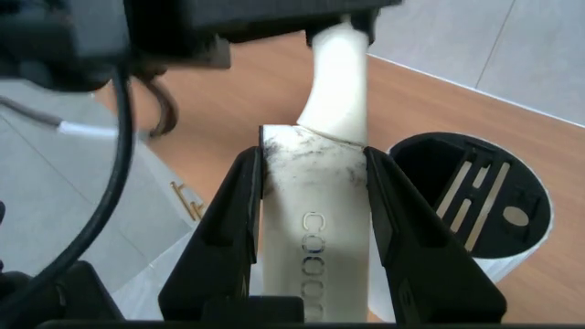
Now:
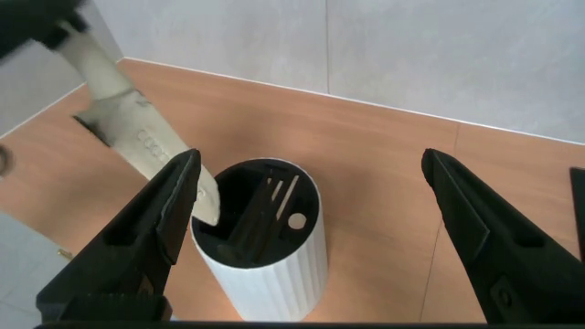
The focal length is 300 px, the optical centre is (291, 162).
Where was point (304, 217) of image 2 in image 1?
[526, 215]
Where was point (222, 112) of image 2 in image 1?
hidden
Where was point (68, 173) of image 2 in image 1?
[189, 111]
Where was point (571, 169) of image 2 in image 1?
out of view
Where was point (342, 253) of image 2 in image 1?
hidden
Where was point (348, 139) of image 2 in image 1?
[500, 143]
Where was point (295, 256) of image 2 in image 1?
[517, 260]
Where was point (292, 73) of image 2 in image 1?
[439, 57]
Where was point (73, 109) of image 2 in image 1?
hidden
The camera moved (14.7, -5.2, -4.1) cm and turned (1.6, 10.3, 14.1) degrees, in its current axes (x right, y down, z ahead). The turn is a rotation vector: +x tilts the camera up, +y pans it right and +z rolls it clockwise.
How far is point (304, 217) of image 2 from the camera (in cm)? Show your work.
In image 1: (526, 215)
Lens distortion: small
Without the rotation = (526, 215) rotated by (-1.6, -10.3, -14.1) degrees = (456, 171)
Shift in x = 456 - 304 = 152 px
Pixels from centre = 456 - 291 = 165 px
Depth = (focal length * move right - pixels from centre * move ahead) / shift = (300 * 14.7 - 165 * (-4.1)) / 152 = (4410 - (-676.5)) / 152 = 5086.5 / 152 = 33.5 cm
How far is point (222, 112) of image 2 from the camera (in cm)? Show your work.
In image 1: hidden, so can't triangulate
Depth: about 80.9 cm
